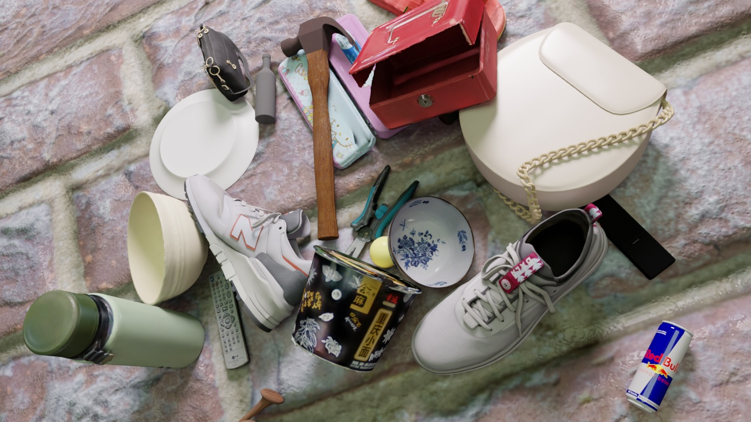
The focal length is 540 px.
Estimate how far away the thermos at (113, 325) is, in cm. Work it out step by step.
Edge pixels: (25, 315), (203, 344)
Actual span across the line of sight ~ 21.2 cm
Span in pixels = sqrt((203 - 25)**2 + (344 - 315)**2) = 180 px
Depth = focal length * actual span / span in pixels = 540 * 21.2 / 180 = 63.6 cm
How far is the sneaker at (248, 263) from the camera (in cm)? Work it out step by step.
Edge pixels: (190, 176), (275, 328)
Actual span across the line of sight ~ 23.1 cm
Span in pixels = sqrt((275 - 190)**2 + (328 - 176)**2) = 174 px
Depth = focal length * actual span / span in pixels = 540 * 23.1 / 174 = 71.7 cm
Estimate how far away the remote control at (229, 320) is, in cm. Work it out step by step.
Edge pixels: (218, 271), (238, 367)
Actual span across the line of sight ~ 13.3 cm
Span in pixels = sqrt((238 - 218)**2 + (367 - 271)**2) = 98 px
Depth = focal length * actual span / span in pixels = 540 * 13.3 / 98 = 73.3 cm
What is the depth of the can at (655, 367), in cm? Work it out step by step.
Edge pixels: (679, 325), (639, 407)
Actual span across the line of sight ~ 9.7 cm
Span in pixels = sqrt((679 - 639)**2 + (407 - 325)**2) = 91 px
Depth = focal length * actual span / span in pixels = 540 * 9.7 / 91 = 57.6 cm
